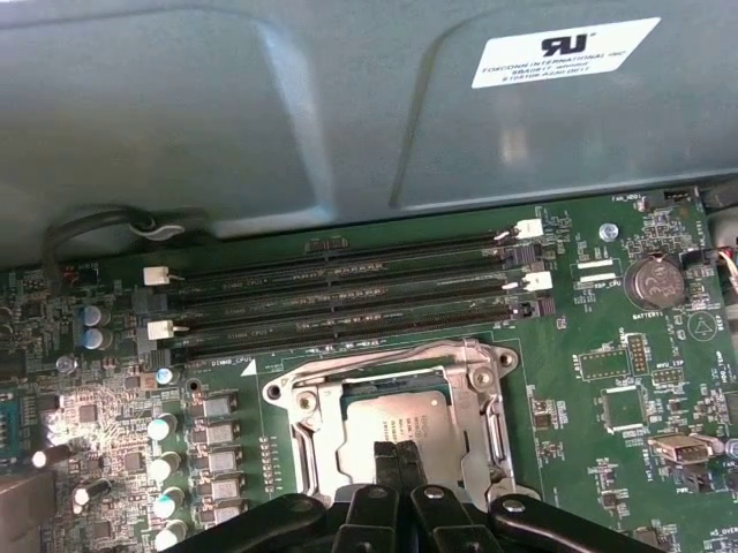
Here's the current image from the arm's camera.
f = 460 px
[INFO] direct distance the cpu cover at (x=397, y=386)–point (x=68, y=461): 5.3 in
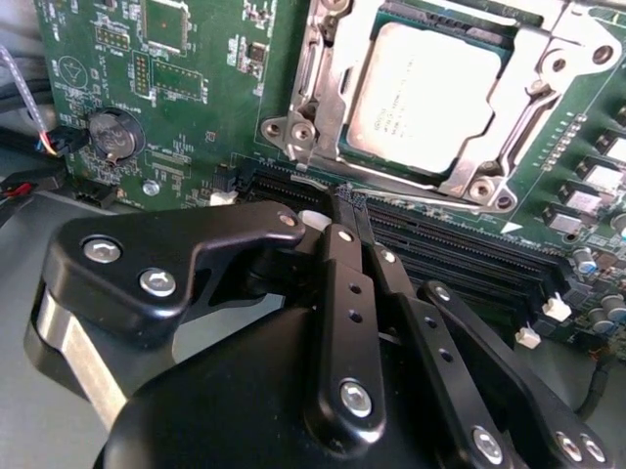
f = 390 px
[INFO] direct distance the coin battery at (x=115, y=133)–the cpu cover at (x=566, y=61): 6.5 in
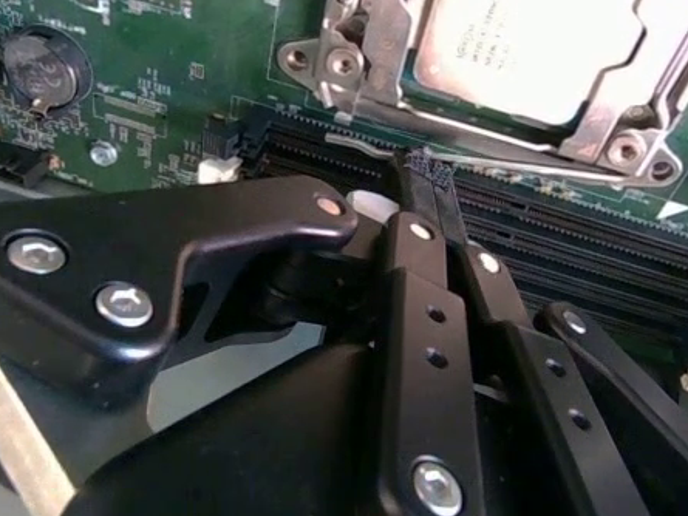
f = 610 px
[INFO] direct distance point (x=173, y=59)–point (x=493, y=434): 4.8 in
